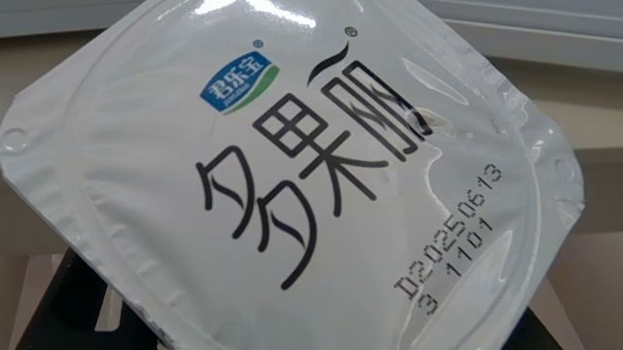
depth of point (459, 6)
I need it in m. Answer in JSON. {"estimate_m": 0.450}
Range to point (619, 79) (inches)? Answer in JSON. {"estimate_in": 19.7}
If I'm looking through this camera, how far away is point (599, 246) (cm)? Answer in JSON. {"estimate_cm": 86.9}
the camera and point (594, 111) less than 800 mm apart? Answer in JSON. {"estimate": true}
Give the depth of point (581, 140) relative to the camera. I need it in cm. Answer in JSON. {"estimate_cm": 44.3}
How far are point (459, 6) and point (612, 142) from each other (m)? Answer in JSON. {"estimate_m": 0.138}
